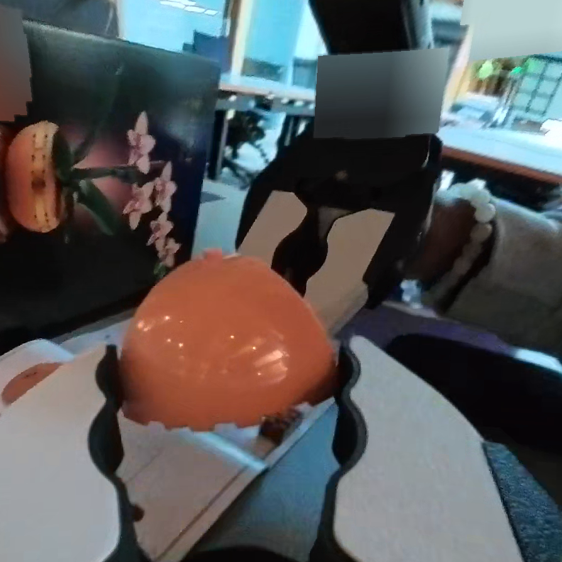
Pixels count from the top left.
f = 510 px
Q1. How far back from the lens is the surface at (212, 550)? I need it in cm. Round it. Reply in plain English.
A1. The image puts the surface at (212, 550) at a depth of 20 cm.

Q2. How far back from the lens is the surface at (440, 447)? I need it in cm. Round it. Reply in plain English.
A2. The image puts the surface at (440, 447) at a depth of 9 cm.

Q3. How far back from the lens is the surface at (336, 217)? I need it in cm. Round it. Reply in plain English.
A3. The image puts the surface at (336, 217) at a depth of 29 cm.

